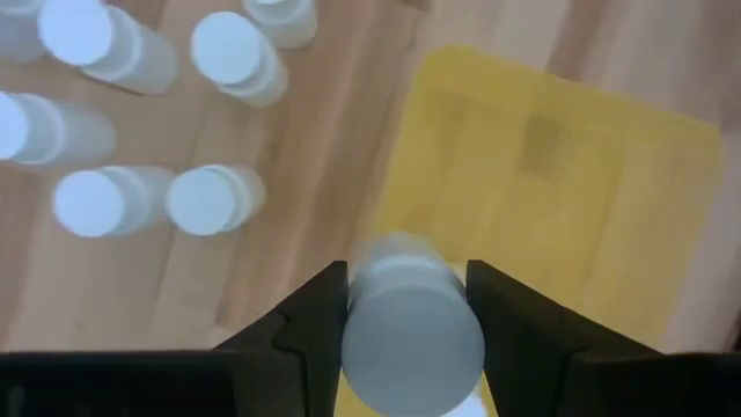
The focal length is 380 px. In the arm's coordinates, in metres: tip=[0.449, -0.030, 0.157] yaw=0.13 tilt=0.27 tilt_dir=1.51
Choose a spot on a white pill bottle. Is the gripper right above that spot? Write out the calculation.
White pill bottle: at (412, 330)
Going straight down, the gripper lands at: (408, 274)
Error right in the picture ≈ -0.002 m
Error up in the picture ≈ -0.007 m
Picture right, in the arm's axes = (cos(yaw), sin(yaw)) = (cos(0.13), sin(0.13)) = (0.992, 0.130)
Picture up, in the arm's axes = (-sin(yaw), cos(yaw)) = (-0.130, 0.992)
Move = error right * picture right + error up * picture up = -0.002 * (0.992, 0.130) + (-0.007) * (-0.130, 0.992) = (-0.001, -0.007) m
Target = tip + move = (0.449, -0.030) + (-0.001, -0.007) = (0.448, -0.037) m
Length of the move = sqrt((-0.001)^2 + (-0.007)^2) = 0.007 m
Lined up (within 0.02 m)? 0.007 < 0.02, so yes
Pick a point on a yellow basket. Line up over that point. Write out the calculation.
Yellow basket: at (569, 184)
Going straight down, the gripper lands at: (408, 274)
Error right in the picture ≈ 0.146 m
Error up in the picture ≈ 0.022 m
Picture right, in the arm's axes = (cos(yaw), sin(yaw)) = (cos(0.13), sin(0.13)) = (0.992, 0.130)
Picture up, in the arm's axes = (-sin(yaw), cos(yaw)) = (-0.130, 0.992)
Move = error right * picture right + error up * picture up = 0.146 * (0.992, 0.130) + 0.022 * (-0.130, 0.992) = (0.142, 0.041) m
Target = tip + move = (0.449, -0.030) + (0.142, 0.041) = (0.591, 0.011) m
Length of the move = sqrt(0.142^2 + 0.041^2) = 0.148 m
Lined up already (within 0.02 m)? 0.148 >= 0.02, so no
